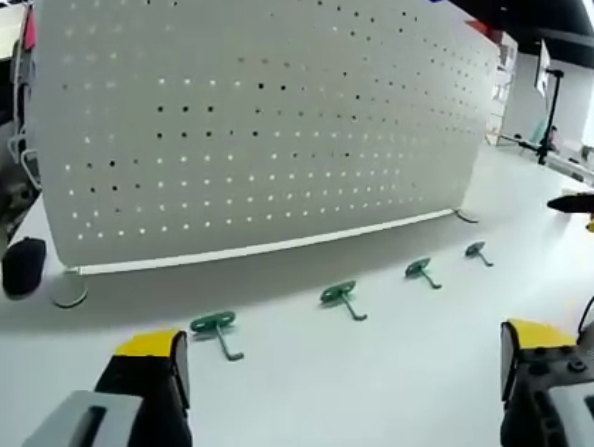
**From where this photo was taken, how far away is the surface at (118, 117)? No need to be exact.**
Approximately 24 cm.

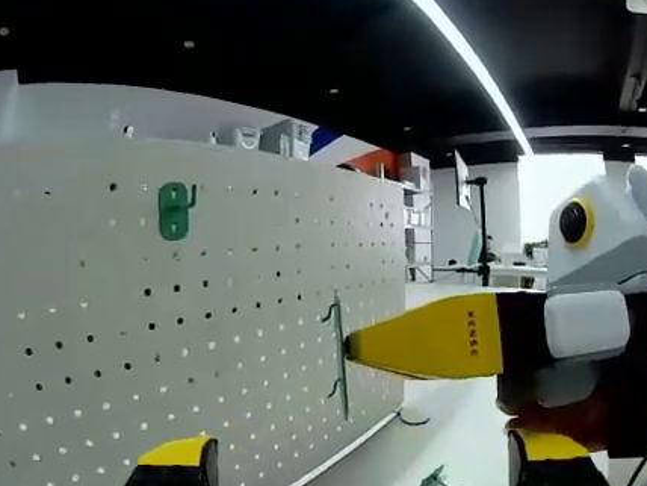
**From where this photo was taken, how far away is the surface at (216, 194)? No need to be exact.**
Approximately 26 cm.

